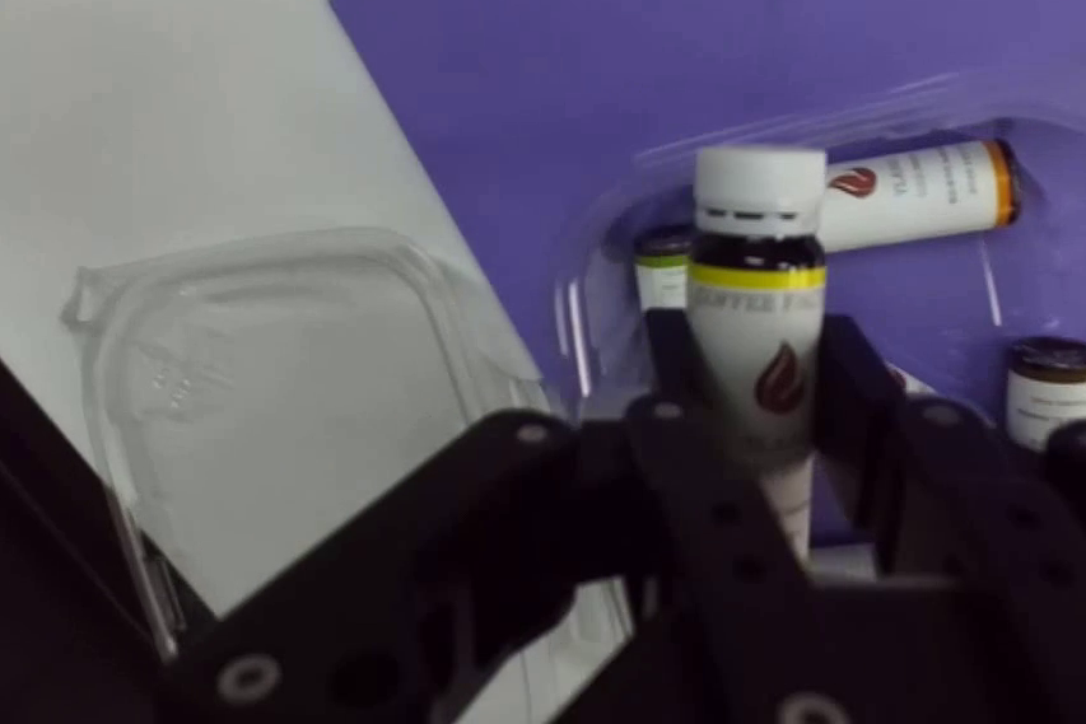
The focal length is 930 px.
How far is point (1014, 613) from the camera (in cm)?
8.3
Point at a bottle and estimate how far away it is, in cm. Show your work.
Position in the image: (940, 191)
Endpoints: (911, 152), (924, 238)
Span in pixels = sqrt((924 - 911)^2 + (238 - 152)^2) = 87 px
Real span ≈ 2.3 cm
Depth = focal length * real span / span in pixels = 930 * 2.3 / 87 = 24.6 cm
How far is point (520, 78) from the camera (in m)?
0.27
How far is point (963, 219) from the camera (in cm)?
24.2
